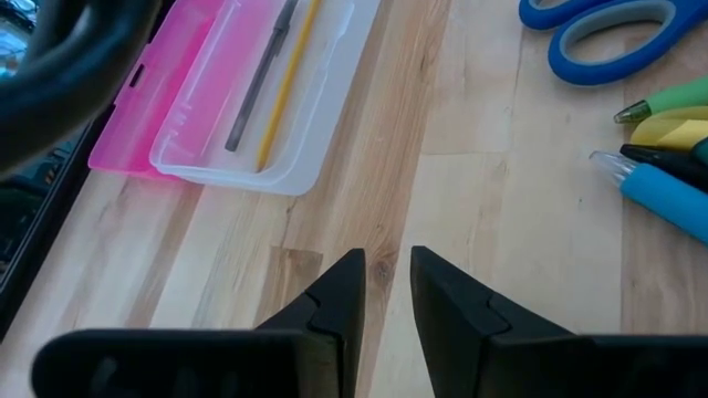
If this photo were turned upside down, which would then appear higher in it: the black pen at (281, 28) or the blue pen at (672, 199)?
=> The blue pen.
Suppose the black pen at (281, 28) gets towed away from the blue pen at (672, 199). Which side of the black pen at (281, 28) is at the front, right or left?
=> Left.
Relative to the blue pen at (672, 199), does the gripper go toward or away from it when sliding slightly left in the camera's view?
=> Away from.
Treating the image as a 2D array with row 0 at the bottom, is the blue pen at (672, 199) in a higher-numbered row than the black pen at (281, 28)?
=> No.
